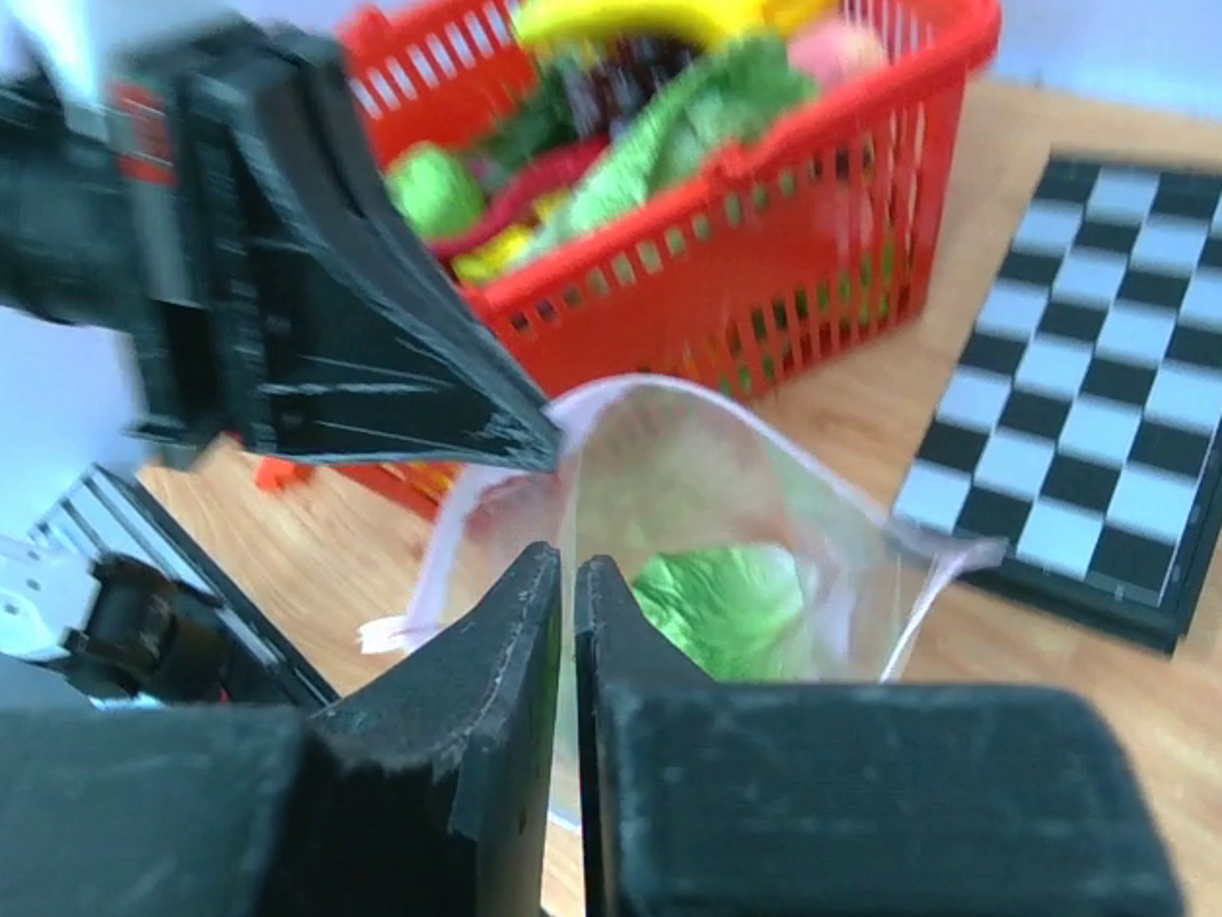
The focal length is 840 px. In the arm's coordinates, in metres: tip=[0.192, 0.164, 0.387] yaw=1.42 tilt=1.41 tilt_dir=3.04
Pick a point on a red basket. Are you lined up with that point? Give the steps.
Red basket: pixel (761, 271)
Spot straight below the gripper: (821, 822)
Gap right in the picture ~ 0.019 m (as if seen from straight overhead; perspective puts the point's pixel left of the landing spot)
Gap up in the picture ~ 0.279 m
Picture right, in the arm's axes = (cos(yaw), sin(yaw)) = (cos(1.42), sin(1.42)) = (0.150, 0.989)
Picture up, in the arm's axes = (-sin(yaw), cos(yaw)) = (-0.989, 0.150)
Move = gap right * picture right + gap up * picture up = 0.019 * (0.150, 0.989) + 0.279 * (-0.989, 0.150) = (-0.273, 0.061) m
Target = tip + move = (0.192, 0.164) + (-0.273, 0.061) = (-0.081, 0.225) m
Distance to move = sqrt((-0.273)**2 + 0.061**2) = 0.280 m
Lined up (within 0.02 m)? 0.280 >= 0.02, so no
